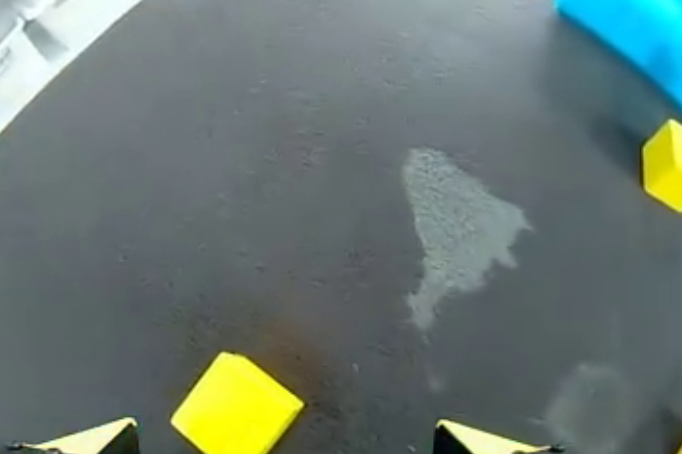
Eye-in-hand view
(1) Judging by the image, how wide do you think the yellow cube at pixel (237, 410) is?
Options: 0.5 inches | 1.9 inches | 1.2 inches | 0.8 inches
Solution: 1.2 inches
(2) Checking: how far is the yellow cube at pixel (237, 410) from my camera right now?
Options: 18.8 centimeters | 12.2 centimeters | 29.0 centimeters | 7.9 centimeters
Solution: 12.2 centimeters
